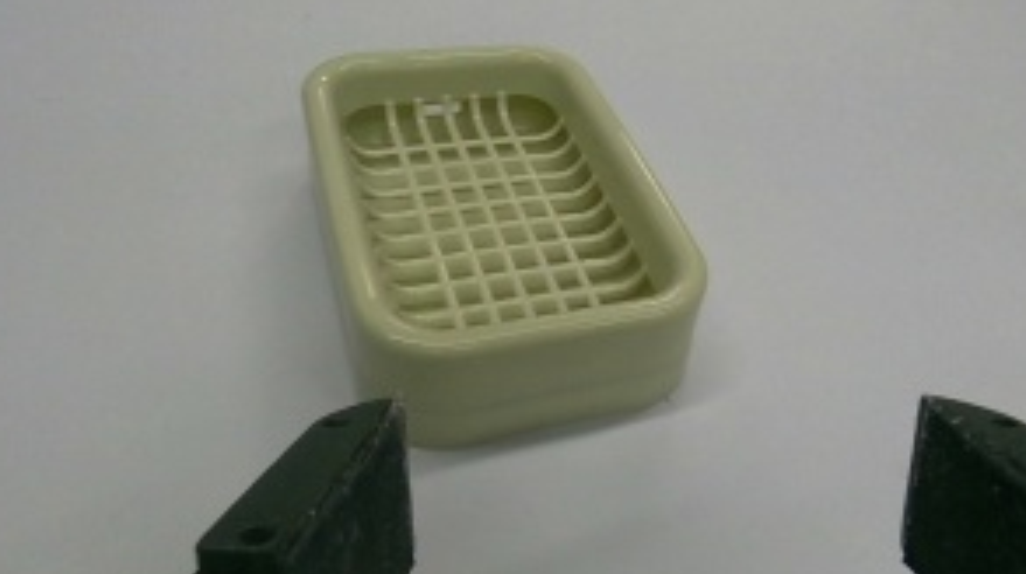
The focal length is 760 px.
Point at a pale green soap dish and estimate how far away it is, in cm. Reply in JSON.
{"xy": [516, 257], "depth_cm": 20.2}
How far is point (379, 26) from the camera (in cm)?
29.7
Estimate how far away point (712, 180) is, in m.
0.261
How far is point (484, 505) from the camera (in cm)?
17.3
